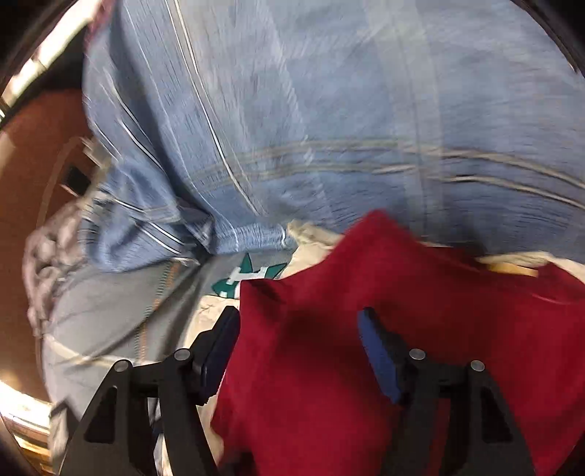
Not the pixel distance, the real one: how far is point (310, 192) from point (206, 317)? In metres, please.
0.196 m
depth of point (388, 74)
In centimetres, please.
8.2 cm
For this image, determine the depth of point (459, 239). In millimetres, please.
127 mm
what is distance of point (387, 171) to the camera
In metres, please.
0.120 m
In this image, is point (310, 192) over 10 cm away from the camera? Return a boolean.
true
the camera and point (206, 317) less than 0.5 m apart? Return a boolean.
true
